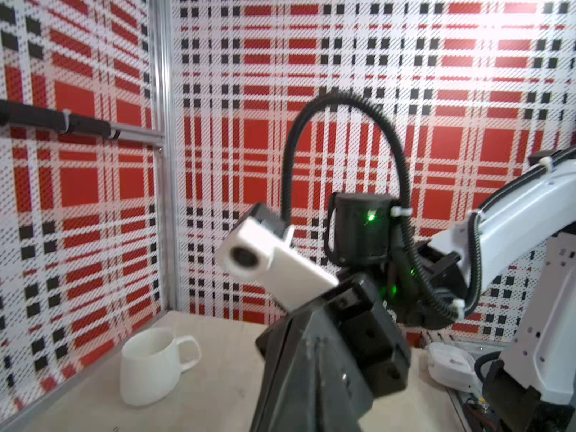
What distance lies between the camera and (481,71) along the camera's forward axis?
49.9cm

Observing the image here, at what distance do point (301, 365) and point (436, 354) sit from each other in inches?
22.58

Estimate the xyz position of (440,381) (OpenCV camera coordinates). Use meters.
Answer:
(0.310, 0.315, 0.463)

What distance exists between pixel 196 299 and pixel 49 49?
1.998 feet

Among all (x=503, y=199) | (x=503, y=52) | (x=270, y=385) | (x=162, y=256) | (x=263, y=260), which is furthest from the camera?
(x=162, y=256)

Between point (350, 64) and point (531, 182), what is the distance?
461 mm

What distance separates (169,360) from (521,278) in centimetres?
80.8

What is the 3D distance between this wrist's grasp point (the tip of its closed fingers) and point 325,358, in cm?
1.6

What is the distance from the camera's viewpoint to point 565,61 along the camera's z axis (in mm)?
458

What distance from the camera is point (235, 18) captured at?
2.017 feet

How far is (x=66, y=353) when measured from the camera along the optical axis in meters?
0.548

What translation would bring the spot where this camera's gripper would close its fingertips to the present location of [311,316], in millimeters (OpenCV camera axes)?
(5, 10, 60)

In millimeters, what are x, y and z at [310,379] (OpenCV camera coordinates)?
(7, 45, 71)

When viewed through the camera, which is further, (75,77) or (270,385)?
(75,77)

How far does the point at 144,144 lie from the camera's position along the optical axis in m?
0.656

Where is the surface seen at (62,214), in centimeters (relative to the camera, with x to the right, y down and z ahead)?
(-42.0, -0.4, 51.1)

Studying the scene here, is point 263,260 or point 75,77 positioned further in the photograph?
point 75,77

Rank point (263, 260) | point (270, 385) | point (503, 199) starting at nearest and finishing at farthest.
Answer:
point (270, 385)
point (263, 260)
point (503, 199)

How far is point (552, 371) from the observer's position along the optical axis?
263 millimetres

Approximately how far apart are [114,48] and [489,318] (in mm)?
1069

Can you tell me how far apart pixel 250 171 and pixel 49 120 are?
0.369 meters

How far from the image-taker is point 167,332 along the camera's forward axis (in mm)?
501

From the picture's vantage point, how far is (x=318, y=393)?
6.7 centimetres

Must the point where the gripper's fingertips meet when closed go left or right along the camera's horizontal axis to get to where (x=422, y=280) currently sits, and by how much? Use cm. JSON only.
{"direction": "right", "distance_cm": 11.5}

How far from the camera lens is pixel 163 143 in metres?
0.684

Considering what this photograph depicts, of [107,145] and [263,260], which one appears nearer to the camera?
[263,260]

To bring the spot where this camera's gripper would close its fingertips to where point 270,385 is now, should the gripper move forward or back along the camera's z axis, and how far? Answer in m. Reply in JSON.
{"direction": "forward", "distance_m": 0.041}
